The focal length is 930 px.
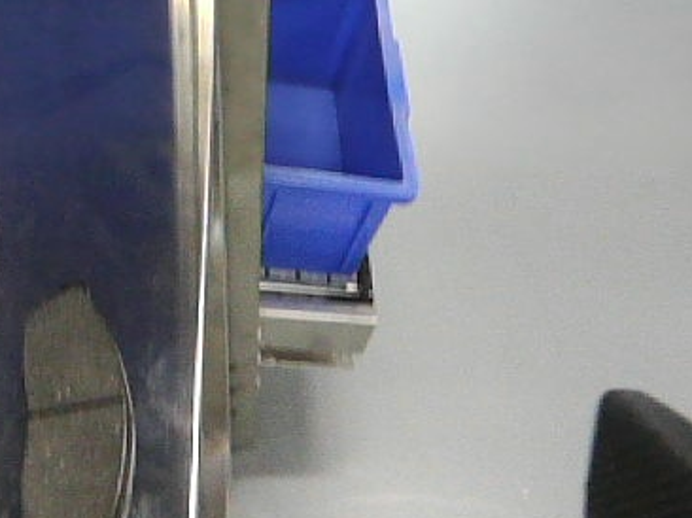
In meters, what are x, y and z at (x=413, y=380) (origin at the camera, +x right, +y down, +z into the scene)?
(0.090, 0.165, 1.280)

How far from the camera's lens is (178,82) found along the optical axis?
0.430m

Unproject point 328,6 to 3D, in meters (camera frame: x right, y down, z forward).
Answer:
(-0.023, -0.330, 1.214)

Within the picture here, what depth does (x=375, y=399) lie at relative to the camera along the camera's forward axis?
4.112 ft

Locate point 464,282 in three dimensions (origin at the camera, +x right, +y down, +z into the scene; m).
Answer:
(0.174, 0.035, 1.401)

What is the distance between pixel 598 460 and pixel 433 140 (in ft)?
4.918

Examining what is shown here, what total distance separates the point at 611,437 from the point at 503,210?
1.422 m

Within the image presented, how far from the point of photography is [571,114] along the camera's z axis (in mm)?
1682

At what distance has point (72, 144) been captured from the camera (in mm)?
399

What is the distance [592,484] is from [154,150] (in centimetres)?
30.7

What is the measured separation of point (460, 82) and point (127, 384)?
1450 mm

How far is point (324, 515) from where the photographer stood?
3.763 feet

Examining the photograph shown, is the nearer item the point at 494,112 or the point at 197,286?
the point at 197,286

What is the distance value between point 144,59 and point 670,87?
1.502 metres

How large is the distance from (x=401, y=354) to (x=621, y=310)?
35.4 centimetres

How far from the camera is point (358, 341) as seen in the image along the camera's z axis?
111.6 centimetres

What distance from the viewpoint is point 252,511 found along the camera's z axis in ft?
3.724

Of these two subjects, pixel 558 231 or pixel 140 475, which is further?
pixel 558 231

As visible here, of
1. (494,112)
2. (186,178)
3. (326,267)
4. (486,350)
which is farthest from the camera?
(494,112)

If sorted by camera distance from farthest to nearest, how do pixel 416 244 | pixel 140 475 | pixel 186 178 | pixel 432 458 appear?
pixel 416 244
pixel 432 458
pixel 186 178
pixel 140 475

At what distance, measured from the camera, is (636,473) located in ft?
0.378

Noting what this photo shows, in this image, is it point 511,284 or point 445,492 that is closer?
point 445,492

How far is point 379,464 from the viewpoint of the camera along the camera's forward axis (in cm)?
119.8
